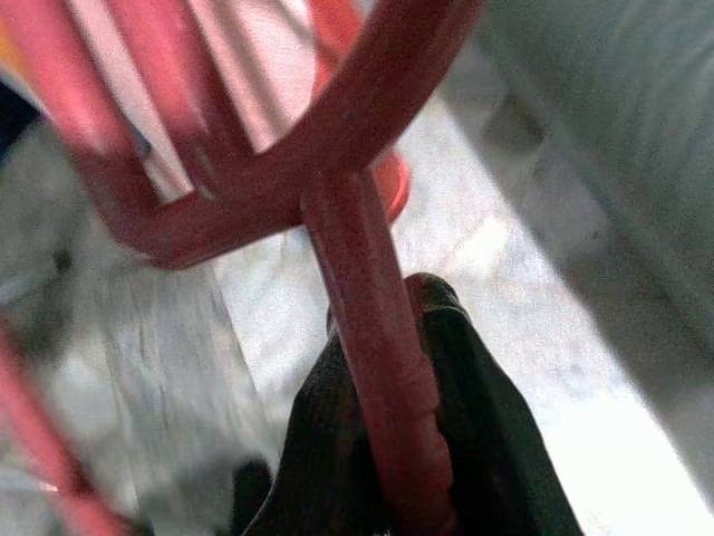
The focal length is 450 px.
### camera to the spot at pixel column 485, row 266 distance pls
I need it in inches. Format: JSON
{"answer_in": 27.7}

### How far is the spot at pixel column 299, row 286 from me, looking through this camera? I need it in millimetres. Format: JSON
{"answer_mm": 800}

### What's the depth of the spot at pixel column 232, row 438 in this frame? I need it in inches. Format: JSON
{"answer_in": 30.2}

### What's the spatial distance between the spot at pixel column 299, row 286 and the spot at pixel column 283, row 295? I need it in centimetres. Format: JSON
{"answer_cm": 3.4}

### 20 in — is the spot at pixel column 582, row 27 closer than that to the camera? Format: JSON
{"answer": true}

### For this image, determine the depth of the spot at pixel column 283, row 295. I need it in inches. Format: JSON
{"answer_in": 31.8}

